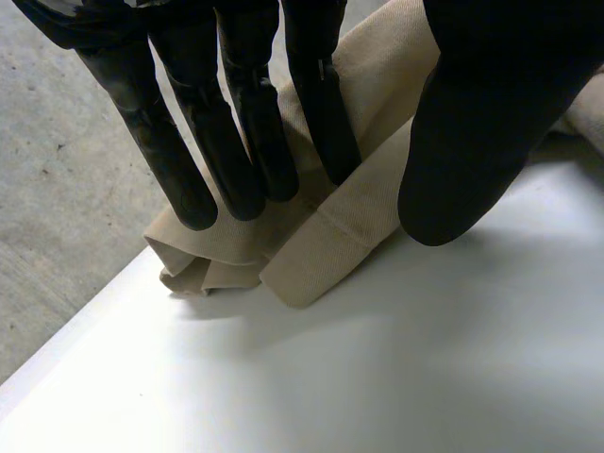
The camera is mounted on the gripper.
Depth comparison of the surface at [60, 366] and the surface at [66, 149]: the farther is the surface at [66, 149].
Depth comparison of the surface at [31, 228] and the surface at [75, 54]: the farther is the surface at [75, 54].
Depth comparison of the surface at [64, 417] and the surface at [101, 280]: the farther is the surface at [101, 280].
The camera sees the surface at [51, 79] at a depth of 48.3 centimeters.
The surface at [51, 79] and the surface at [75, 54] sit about 5.4 centimeters from each other.
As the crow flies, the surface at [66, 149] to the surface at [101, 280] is 17.7 centimeters.
